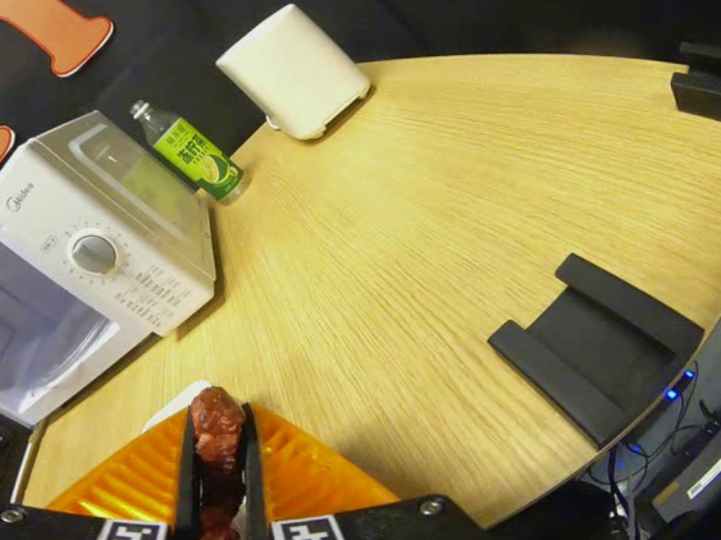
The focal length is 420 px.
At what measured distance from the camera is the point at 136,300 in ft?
1.135

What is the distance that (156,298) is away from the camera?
1.160ft

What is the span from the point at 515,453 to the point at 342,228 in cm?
25.1

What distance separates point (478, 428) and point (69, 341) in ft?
1.673

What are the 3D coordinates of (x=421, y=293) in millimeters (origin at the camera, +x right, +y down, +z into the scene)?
(38, 17, 247)

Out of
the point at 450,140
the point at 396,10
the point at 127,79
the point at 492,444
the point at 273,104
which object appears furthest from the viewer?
the point at 396,10

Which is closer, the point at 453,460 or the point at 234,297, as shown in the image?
the point at 453,460

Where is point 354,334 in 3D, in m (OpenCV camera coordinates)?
(-0.002, 0.046, 0.256)

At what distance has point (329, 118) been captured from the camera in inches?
18.20

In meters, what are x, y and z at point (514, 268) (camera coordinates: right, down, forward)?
(0.087, 0.001, 0.213)

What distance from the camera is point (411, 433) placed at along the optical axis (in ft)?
0.601

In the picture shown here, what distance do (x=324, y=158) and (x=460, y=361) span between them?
1.124 ft

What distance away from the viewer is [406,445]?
179mm

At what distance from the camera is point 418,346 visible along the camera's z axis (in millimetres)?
222

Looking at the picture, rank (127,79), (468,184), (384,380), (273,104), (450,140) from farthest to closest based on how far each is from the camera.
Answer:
(127,79) > (273,104) > (450,140) > (468,184) > (384,380)

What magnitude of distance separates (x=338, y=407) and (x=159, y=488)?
0.141 meters

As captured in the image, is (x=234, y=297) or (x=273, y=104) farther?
(x=273, y=104)

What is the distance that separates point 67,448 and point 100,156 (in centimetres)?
40.5

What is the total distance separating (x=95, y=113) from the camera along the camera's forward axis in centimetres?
43.5

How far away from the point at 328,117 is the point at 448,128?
0.183 meters

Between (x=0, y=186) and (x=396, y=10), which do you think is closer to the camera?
(x=0, y=186)

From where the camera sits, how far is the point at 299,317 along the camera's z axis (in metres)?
0.298

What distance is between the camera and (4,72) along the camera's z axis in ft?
1.466
